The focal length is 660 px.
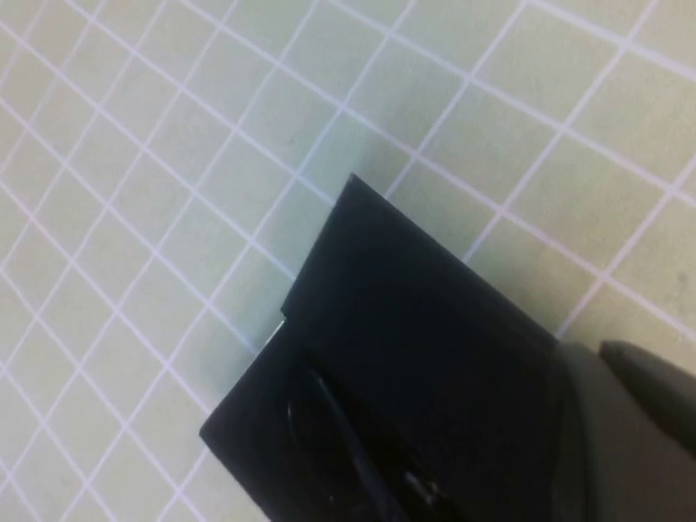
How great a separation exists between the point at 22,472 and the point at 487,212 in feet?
1.011

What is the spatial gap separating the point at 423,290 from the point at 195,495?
167mm

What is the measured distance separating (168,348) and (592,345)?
215 millimetres

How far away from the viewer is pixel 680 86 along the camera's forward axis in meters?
0.259

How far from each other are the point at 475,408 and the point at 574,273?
0.235 feet

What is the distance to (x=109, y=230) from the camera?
0.393 metres

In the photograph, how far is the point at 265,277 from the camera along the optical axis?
13.17 inches

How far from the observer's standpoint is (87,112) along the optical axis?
16.51 inches

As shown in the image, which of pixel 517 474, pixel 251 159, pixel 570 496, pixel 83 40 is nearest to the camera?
pixel 570 496

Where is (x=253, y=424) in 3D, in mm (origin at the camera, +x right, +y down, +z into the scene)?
(-38, 63, 277)

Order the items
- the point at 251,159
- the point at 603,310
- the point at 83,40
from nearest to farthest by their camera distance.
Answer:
the point at 603,310
the point at 251,159
the point at 83,40

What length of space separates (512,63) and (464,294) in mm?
116

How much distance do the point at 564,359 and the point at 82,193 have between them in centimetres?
36.3

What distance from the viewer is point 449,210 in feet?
0.967

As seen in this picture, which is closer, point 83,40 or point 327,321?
point 327,321

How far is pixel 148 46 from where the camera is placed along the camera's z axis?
0.404 m

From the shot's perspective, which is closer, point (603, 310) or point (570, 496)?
point (570, 496)

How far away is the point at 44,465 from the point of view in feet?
1.259

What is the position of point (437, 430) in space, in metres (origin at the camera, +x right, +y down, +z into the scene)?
(0.034, 0.057, 0.242)

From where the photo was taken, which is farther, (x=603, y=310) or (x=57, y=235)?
(x=57, y=235)

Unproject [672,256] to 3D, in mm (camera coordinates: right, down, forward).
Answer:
(123, -7, 250)

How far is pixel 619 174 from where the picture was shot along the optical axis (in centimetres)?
26.4

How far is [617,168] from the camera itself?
0.265 metres
